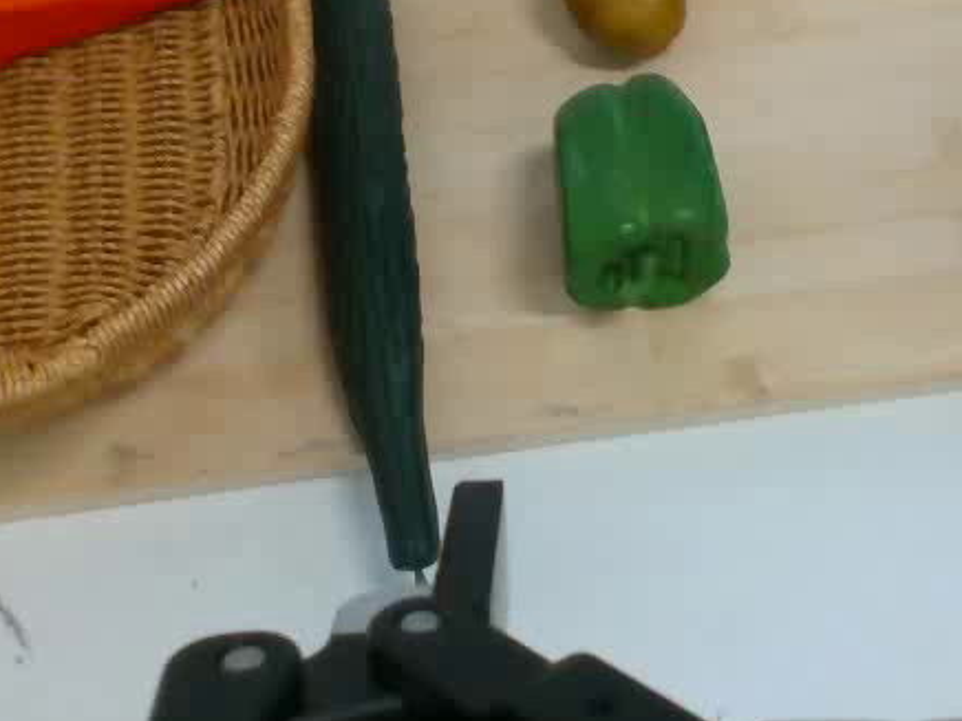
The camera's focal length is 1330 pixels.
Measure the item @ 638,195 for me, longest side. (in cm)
Around 8.7 centimeters
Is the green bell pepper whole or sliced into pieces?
The green bell pepper is whole.
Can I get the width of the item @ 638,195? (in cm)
Around 5.9 centimeters
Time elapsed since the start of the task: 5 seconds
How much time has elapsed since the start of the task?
The time elapsed since the start of the task is 5 seconds.
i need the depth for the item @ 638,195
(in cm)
Around 47.1 centimeters
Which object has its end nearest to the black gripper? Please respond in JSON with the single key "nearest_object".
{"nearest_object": "cucumber"}
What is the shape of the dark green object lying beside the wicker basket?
Long and roughly cylindrical
